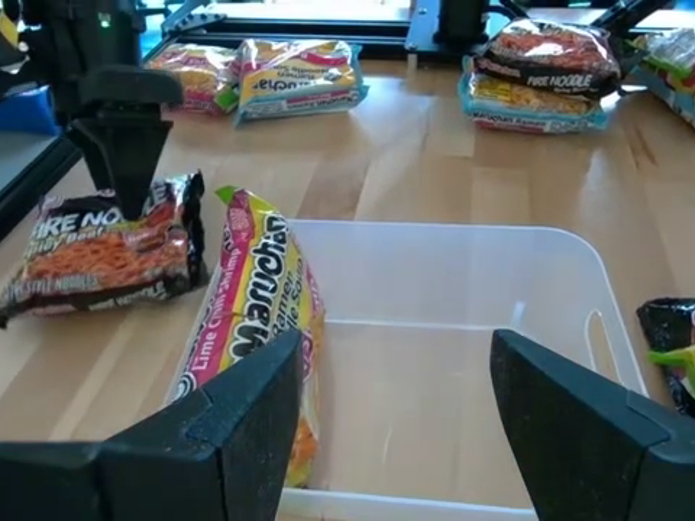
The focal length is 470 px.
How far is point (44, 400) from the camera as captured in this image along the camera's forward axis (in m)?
0.288

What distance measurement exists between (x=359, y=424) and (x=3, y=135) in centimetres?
257.6

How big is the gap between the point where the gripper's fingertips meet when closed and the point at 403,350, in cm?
19.4

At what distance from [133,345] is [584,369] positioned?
0.297m

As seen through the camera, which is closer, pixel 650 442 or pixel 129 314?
pixel 650 442

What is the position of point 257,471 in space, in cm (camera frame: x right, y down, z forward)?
(-1.4, 3.3, 7.3)

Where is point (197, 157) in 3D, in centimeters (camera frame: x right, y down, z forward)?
(-14.6, -10.1, 45.9)

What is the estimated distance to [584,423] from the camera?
0.069 meters

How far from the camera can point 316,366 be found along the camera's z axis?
0.789 ft

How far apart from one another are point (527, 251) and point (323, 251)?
11.9cm

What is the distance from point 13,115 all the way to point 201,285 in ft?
7.731

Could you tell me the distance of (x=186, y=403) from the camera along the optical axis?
69 mm

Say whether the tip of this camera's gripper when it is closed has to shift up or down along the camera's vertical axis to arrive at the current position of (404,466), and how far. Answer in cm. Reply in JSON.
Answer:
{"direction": "down", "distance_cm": 9.0}

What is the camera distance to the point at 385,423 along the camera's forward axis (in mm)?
266

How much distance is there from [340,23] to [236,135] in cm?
24.7

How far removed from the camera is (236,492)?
0.213 feet

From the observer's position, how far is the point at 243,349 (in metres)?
0.180

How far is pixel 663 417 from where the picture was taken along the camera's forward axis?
0.211 ft

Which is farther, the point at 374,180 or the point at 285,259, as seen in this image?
the point at 374,180

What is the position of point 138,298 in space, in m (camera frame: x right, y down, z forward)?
(-0.144, 0.027, 0.324)

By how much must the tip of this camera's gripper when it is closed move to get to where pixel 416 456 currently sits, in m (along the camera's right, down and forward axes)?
(0.026, 0.086, 0.143)

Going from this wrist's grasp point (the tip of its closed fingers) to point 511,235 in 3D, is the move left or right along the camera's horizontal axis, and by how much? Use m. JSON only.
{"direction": "right", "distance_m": 0.080}

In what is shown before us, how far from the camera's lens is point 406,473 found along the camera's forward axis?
0.807ft

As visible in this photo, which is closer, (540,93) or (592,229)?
(592,229)

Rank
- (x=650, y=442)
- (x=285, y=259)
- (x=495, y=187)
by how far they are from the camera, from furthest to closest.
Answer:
(x=495, y=187) → (x=285, y=259) → (x=650, y=442)

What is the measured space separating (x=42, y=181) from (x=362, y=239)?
1.103 ft

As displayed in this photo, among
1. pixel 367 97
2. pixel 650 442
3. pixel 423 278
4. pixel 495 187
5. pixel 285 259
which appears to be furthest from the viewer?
pixel 367 97
